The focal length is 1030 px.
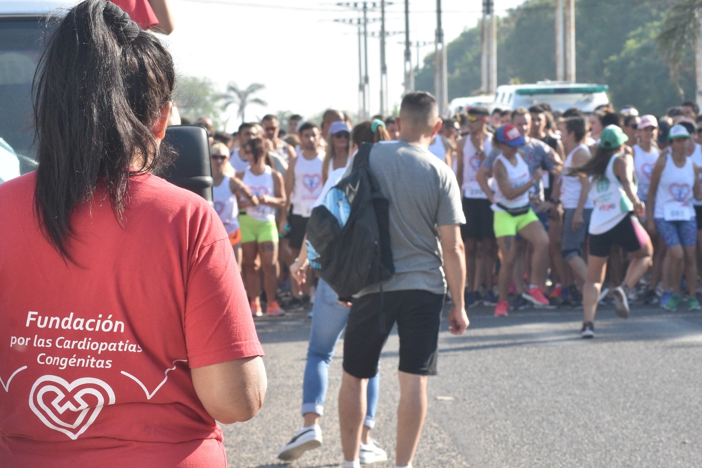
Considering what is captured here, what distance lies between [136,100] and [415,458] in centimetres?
408

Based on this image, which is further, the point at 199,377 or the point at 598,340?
the point at 598,340

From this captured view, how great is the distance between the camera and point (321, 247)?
517cm

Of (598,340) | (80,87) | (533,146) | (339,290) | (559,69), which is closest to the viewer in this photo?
(80,87)

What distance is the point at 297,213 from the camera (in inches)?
477

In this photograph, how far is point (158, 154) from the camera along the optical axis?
2.18 meters

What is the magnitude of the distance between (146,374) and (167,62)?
67cm

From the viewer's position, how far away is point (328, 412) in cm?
716

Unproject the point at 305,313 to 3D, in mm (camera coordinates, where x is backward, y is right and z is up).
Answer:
(-11854, -528, -912)

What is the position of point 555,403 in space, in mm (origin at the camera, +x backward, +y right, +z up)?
(-6977, 1389, -1148)

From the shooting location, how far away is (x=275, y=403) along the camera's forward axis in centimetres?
724

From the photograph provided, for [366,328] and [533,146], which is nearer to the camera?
[366,328]

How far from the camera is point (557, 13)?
118 ft

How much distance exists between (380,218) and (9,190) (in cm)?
320

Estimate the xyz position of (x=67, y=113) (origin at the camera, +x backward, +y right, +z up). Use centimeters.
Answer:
(-204, -56, 24)

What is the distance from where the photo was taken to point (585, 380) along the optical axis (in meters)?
7.69

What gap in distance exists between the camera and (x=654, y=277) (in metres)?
11.9

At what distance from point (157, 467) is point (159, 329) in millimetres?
271

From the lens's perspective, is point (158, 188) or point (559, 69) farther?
point (559, 69)

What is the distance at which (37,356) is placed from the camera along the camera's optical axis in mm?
2064

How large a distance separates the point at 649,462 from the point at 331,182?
232 cm

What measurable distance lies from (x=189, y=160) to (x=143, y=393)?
1.61 m

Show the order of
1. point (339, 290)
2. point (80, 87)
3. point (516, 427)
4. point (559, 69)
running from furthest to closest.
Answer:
point (559, 69)
point (516, 427)
point (339, 290)
point (80, 87)
